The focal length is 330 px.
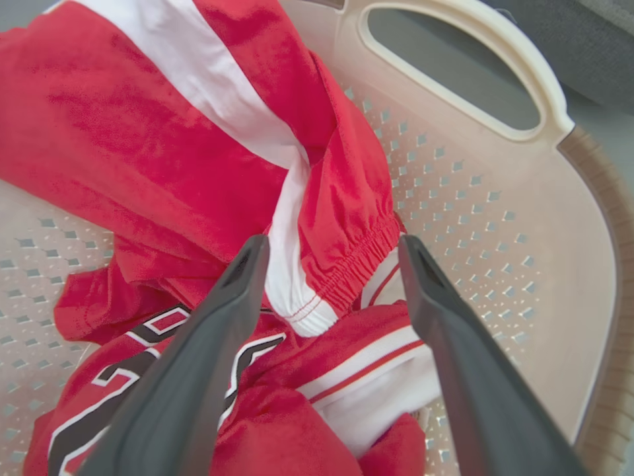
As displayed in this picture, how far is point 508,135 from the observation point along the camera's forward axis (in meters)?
0.150

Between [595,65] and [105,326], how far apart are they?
373mm

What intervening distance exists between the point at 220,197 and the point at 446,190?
132 millimetres

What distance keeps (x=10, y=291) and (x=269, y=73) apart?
152mm

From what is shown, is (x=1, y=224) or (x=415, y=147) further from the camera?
(x=415, y=147)

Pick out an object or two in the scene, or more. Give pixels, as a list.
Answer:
- jersey (118, 391)

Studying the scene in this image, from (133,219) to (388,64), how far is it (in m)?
0.148

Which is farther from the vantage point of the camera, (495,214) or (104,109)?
(495,214)

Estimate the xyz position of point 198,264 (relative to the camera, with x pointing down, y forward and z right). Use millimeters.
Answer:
(13, 166, -60)

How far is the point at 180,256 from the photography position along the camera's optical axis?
162mm

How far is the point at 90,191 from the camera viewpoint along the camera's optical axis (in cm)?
13.9

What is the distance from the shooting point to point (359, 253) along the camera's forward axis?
14.9 centimetres

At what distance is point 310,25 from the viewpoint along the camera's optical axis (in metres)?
0.164

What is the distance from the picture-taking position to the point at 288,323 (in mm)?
150

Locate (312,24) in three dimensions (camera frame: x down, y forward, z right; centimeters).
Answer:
(-11.1, 16.3, -0.2)

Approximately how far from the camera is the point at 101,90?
12.5 cm

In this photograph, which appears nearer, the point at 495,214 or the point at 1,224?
the point at 1,224

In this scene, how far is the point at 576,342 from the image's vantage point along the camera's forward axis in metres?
0.119
